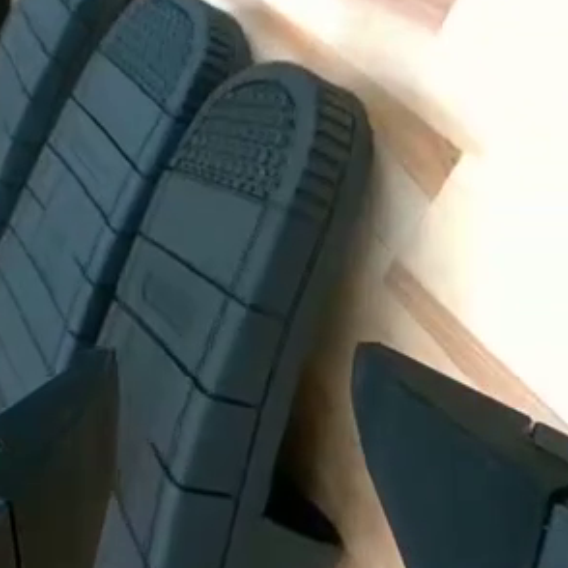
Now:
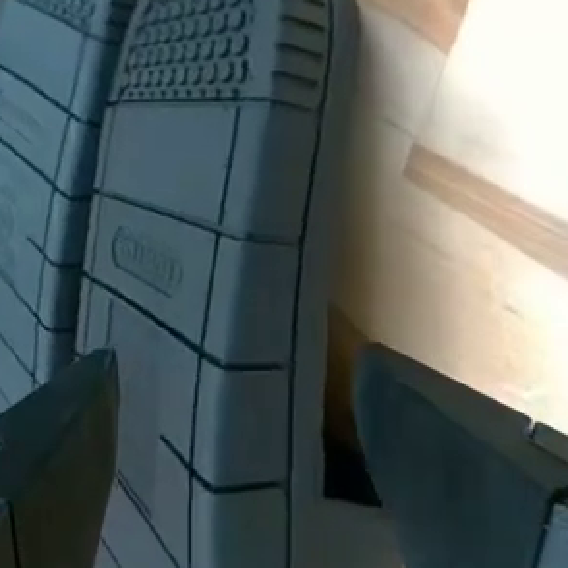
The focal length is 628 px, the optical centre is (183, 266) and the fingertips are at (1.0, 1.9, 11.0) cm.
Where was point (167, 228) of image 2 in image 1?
[190, 280]
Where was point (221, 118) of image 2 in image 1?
[249, 209]
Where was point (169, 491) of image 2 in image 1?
[144, 484]
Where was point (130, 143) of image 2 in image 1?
[175, 205]
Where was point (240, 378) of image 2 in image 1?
[221, 408]
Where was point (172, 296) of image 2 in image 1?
[182, 334]
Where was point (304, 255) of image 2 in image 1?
[290, 331]
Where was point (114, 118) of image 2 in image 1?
[168, 181]
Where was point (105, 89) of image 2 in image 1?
[166, 156]
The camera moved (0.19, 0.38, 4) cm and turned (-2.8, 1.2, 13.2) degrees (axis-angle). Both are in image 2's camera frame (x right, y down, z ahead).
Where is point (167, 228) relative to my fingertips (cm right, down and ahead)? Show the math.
In image 1: (190, 280)
Lens distortion: small
Without the rotation = (190, 280) rotated by (2.8, -1.2, -13.2) degrees = (176, 249)
Shift in y = 249 - 228 = 21 px
Pixels from centre = 249 - 266 = -17 px
Depth = (focal length * move down - pixels from centre * move ahead) / shift = (628 * 0.38 - (-17) * 4) / 21 = (238.64 - (-68)) / 21 = 306.64 / 21 = 14.6 cm
Right of the camera = (x - centre x) * depth / focal length = (167 - 183) * 14.6 / 628 = -0.4 cm
Down from the camera = (y - centre y) * depth / focal length = (228 - 266) * 14.6 / 628 = -0.9 cm
Offset = (right, down, depth) - fingertips = (-0.4, -0.9, 14.6) - (1.0, 1.9, 11.0) = (-1.4, -2.8, 3.6) cm
Between the fingers? no
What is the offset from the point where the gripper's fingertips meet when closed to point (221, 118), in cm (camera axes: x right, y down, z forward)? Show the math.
In image 1: (249, 209)
Lens distortion: small
Without the rotation = (249, 209) rotated by (2.8, -1.2, -13.2) degrees = (218, 166)
Shift in y = 166 - 118 = 48 px
Pixels from centre = 166 - 266 = -100 px
Depth = (focal length * move down - pixels from centre * move ahead) / shift = (628 * 0.38 - (-100) * 4) / 48 = (238.64 - (-400)) / 48 = 638.64 / 48 = 13.3 cm
Right of the camera = (x - centre x) * depth / focal length = (221 - 183) * 13.3 / 628 = 0.8 cm
Down from the camera = (y - centre y) * depth / focal length = (118 - 266) * 13.3 / 628 = -3.1 cm
Offset = (right, down, depth) - fingertips = (0.8, -3.1, 13.3) - (1.0, 1.9, 11.0) = (-0.2, -5.0, 2.3) cm
Between the fingers? no
